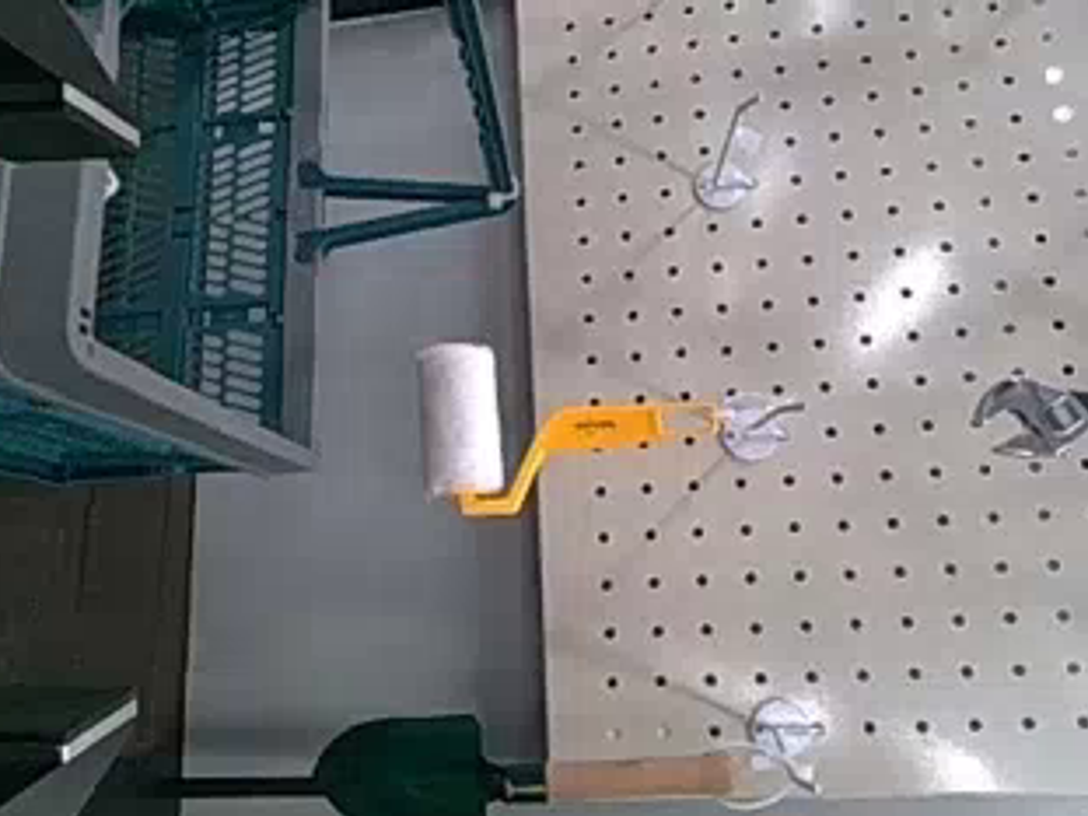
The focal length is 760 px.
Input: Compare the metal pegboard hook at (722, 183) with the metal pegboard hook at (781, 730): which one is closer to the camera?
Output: The metal pegboard hook at (781, 730).
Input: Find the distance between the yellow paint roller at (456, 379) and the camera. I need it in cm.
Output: ~39cm.
